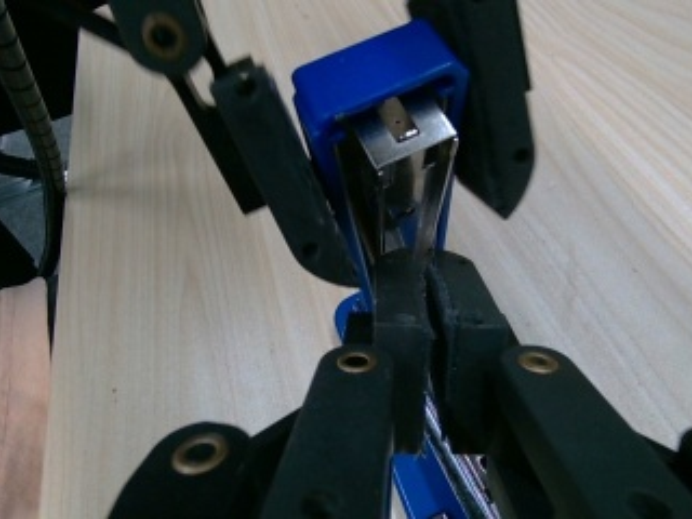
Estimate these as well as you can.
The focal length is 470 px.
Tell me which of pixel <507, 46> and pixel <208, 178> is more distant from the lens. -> Pixel <208, 178>.
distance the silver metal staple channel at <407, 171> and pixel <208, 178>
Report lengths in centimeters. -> 20.9 cm.
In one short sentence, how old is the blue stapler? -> I can't tell the stapler's age from the photo.
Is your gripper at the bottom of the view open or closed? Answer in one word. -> Closed.
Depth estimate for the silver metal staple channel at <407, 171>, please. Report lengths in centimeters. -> 7.4 cm.
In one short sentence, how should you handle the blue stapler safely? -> Hold it steady and move its hinged parts gently so they don't snap shut or spill any staples.
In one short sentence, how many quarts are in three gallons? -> There are 12 quarts in three gallons.
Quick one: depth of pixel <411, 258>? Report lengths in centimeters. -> 8.5 cm.
